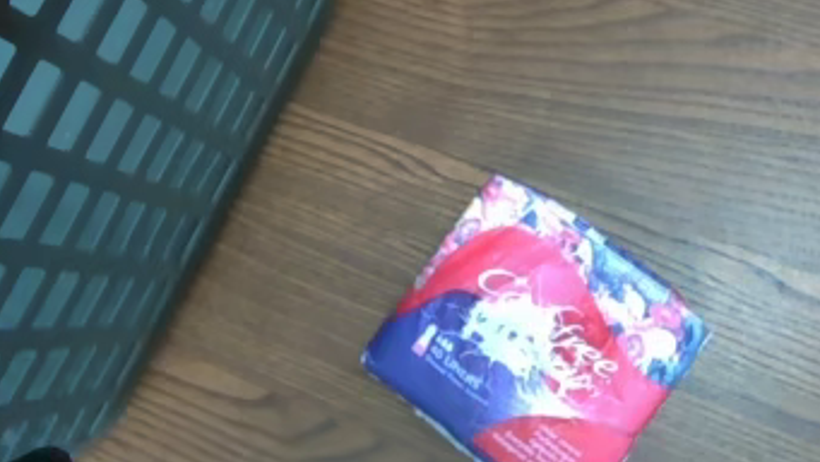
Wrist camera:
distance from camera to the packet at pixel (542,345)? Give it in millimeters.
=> The depth is 369 mm.
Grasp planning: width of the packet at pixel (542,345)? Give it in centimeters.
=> Around 13.1 cm across.
